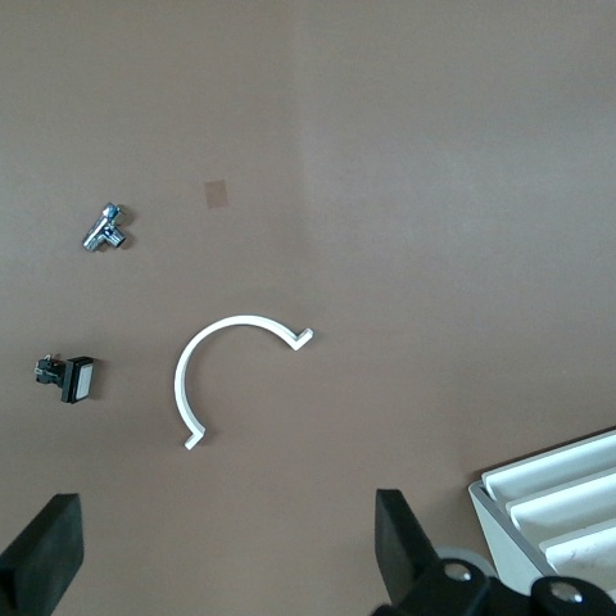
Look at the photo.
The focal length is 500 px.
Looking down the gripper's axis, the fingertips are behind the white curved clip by 41.3 cm.
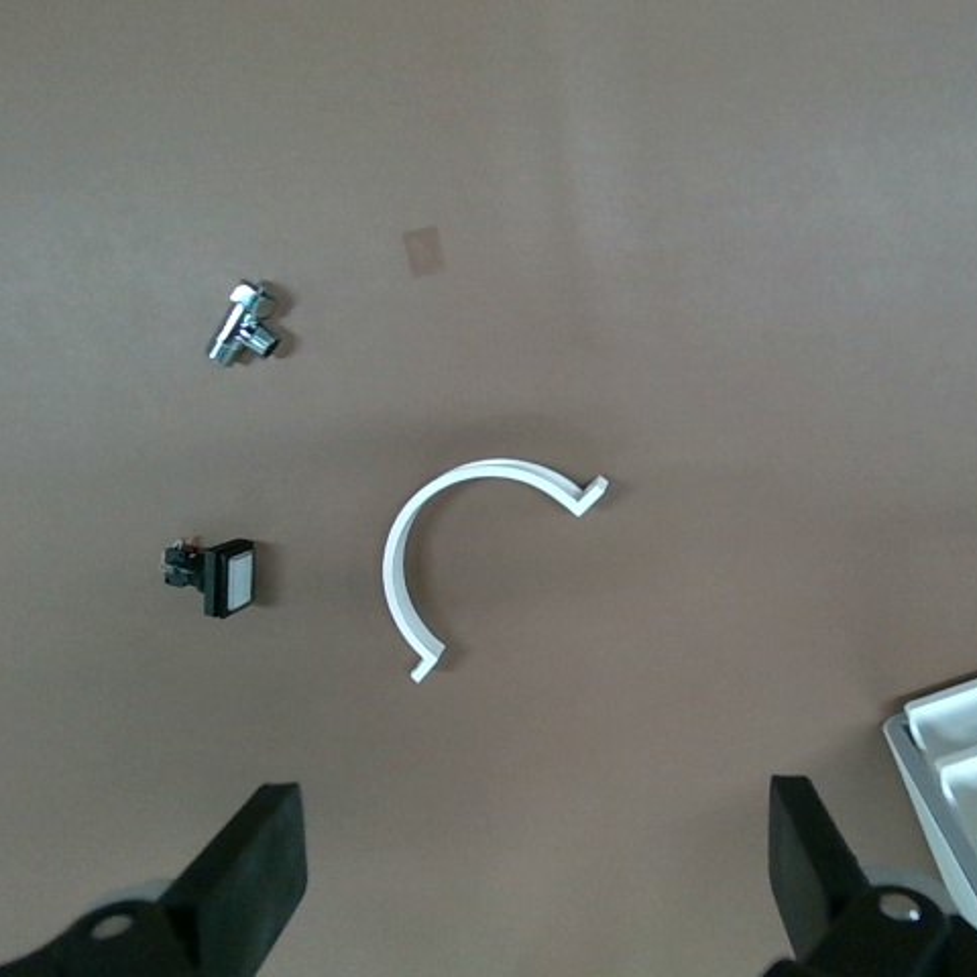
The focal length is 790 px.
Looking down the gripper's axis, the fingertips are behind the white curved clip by 36.7 cm.
